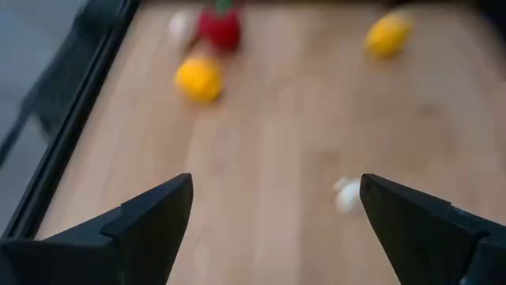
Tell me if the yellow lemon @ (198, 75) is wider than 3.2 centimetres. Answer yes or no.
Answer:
yes
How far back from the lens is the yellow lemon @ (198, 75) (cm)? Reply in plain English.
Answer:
The camera is separated from the yellow lemon @ (198, 75) by 32.9 centimetres.
